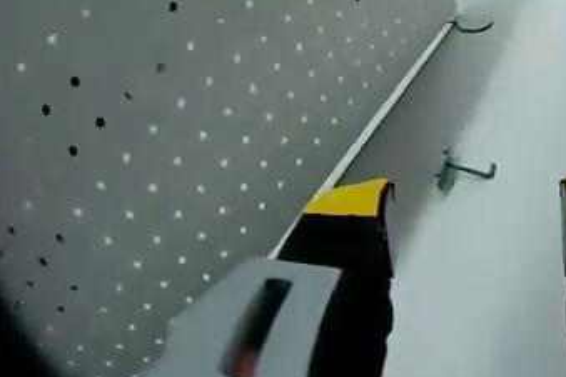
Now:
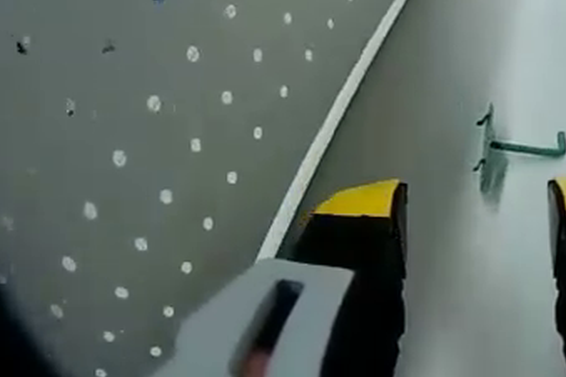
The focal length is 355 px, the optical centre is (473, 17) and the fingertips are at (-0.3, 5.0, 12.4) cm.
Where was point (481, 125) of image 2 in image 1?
[445, 154]
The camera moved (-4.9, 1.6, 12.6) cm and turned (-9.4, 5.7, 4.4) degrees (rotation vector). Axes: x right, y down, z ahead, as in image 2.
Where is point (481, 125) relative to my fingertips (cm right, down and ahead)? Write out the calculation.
Same point in image 1: (445, 154)
Lens distortion: small
Without the rotation = (445, 154) rotated by (9.4, -5.7, -4.4) degrees = (419, 95)
Parallax in x = 419 − 481 = -62 px
Pixels from centre = 419 − 473 = -54 px
Depth = (focal length × move right − pixels from centre × move ahead) / parallax = (355 × (-4.9) − (-54) × 12.6) / (-62) = (-1739.5 − (-680.4)) / (-62) = -1059.1 / (-62) = 17.1 cm
Right of the camera ≈ 0.4 cm
Down from the camera ≈ 5.4 cm
Offset = (right, down, depth) − fingertips = (0.4, 5.4, 17.1) − (-0.3, 5.0, 12.4) = (0.7, 0.4, 4.7) cm
Would the fingertips close on that exact spot? no
